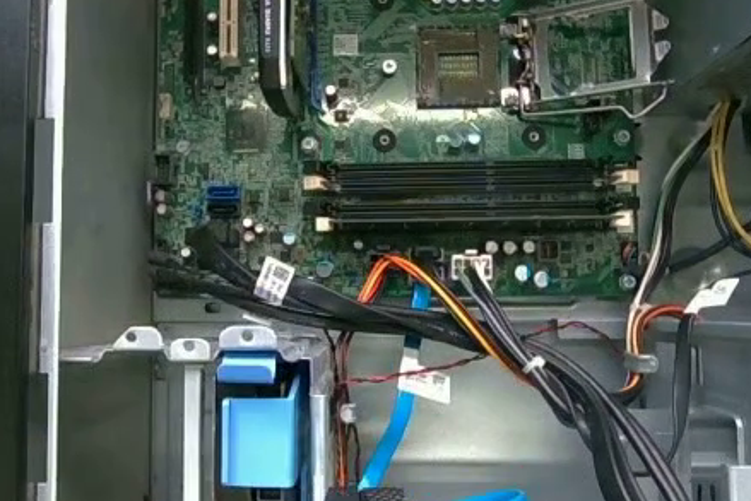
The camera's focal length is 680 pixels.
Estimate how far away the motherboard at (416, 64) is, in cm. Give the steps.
Actual size ≈ 24.3 cm
Edges: (159, 56), (637, 72)
Size in the image = √((637 − 159)² + (72 − 56)²) = 478 px
Depth = focal length × actual size / size in the image = 680 × 24.3 / 478 = 34.6 cm
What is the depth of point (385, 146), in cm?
34.6
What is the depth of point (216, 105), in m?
0.36
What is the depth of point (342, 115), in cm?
34.8
